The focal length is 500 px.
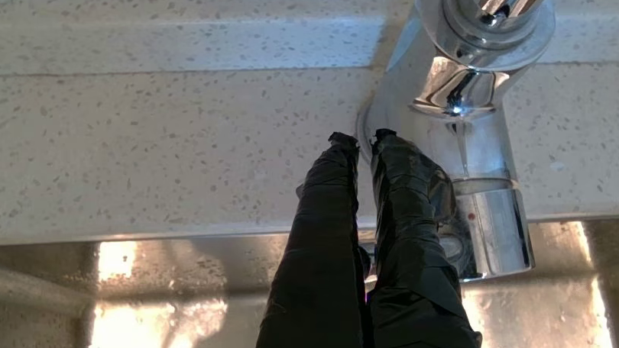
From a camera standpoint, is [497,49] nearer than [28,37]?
Yes

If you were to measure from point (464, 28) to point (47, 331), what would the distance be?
0.341 metres

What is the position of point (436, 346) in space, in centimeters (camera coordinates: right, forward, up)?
(2.1, 8.0, -2.8)

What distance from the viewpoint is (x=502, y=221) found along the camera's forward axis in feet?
0.556

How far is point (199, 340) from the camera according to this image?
1.336ft

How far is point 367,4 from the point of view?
8.84 inches

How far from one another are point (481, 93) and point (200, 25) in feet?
0.410

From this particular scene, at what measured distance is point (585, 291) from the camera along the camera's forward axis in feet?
1.471

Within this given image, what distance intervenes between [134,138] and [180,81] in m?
0.036

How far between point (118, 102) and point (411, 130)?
0.482ft

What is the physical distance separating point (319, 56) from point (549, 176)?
133 mm

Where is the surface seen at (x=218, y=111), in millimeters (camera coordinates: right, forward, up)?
(-45, 249, 31)

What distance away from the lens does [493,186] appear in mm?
171

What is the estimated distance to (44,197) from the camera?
23.2 cm

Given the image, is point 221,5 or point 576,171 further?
point 576,171

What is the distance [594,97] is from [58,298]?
1.215ft

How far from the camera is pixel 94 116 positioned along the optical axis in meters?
0.243

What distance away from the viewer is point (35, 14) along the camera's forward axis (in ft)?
0.692

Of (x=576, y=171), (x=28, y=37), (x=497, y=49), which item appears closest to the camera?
(x=497, y=49)

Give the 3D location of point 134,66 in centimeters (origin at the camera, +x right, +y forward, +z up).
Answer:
(-8.4, 24.2, 5.1)

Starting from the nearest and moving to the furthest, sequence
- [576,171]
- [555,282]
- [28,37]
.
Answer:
[28,37]
[576,171]
[555,282]

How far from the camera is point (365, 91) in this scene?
25.8cm

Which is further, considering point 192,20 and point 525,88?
point 525,88
